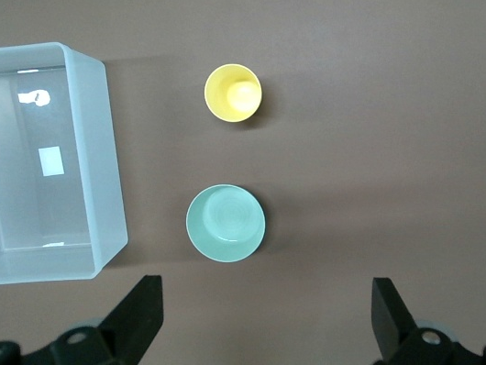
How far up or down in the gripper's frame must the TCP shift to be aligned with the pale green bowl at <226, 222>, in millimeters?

Go 93 millimeters down.

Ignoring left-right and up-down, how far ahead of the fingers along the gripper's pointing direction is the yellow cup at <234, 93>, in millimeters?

Something like 396 millimeters.

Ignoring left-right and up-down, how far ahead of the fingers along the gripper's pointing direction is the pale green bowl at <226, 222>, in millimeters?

Something like 405 millimeters.

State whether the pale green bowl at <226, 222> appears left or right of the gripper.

I'm going with left.

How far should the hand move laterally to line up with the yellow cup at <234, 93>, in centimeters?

About 7.9 centimeters to the left, I think.

